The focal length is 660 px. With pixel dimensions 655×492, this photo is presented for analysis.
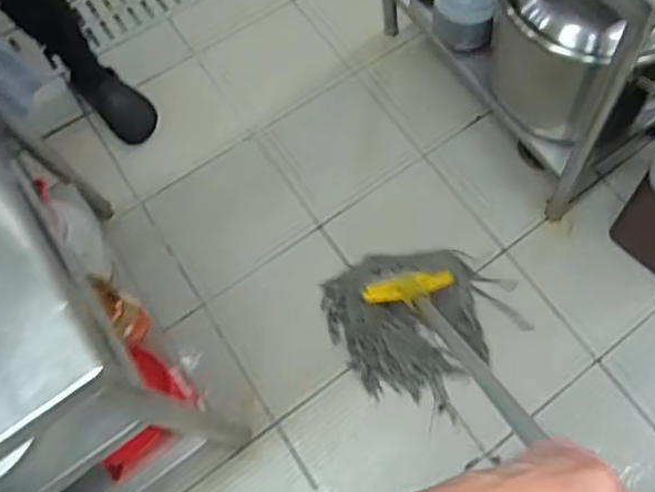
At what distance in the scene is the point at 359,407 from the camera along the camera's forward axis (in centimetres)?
145.5

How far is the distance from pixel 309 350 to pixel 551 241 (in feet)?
1.969

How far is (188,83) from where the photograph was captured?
5.812ft

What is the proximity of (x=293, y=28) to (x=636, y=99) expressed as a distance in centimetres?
96.0

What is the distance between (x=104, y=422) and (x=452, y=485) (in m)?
0.586

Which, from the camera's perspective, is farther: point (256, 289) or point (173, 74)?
point (173, 74)

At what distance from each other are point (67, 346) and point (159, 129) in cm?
119.6

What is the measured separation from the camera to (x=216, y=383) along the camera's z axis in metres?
1.507

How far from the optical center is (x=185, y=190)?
170.7 centimetres

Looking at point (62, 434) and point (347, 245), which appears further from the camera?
point (347, 245)

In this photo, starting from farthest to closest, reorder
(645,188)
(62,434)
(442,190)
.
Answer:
(442,190), (645,188), (62,434)

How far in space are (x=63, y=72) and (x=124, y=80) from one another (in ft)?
0.633

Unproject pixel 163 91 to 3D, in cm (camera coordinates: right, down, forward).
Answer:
(-42.1, -41.0, 176.8)

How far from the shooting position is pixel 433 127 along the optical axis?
64.58 inches

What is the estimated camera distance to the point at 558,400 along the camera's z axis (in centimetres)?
138.3

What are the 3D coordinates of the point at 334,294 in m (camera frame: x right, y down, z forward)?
(0.021, 0.102, 1.512)

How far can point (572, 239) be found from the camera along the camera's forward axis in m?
1.488

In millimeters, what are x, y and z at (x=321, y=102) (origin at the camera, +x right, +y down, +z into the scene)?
(-11, -382, 1731)

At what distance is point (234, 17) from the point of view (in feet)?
6.074

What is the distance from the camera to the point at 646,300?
1432mm

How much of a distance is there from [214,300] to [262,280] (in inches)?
4.41

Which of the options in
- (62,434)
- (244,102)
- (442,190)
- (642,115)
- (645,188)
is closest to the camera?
(62,434)

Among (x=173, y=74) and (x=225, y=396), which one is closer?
(x=225, y=396)
